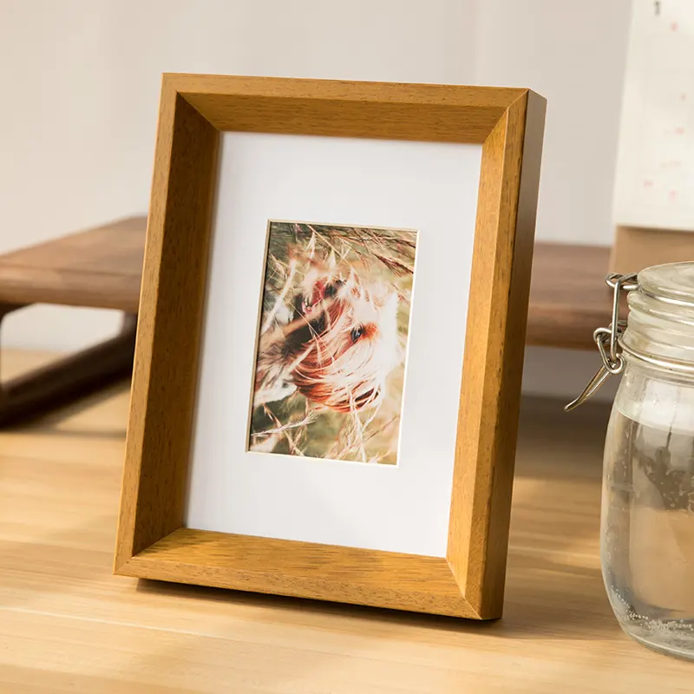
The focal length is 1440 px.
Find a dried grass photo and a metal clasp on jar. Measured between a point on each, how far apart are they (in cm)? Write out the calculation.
Dried grass photo: at (333, 341), depth ≈ 61.0 cm
Metal clasp on jar: at (609, 340), depth ≈ 60.5 cm
Difference in the image plane ≈ 11.6 cm
Depth difference = 61.0 − 60.5 = 0.5 cm
Total distance = √(difference in the image plane² + depth difference²) = √(11.6² + 0.5²) = 11.6 cm
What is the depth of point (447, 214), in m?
0.595
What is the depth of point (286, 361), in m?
0.612
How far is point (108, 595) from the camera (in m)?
0.594
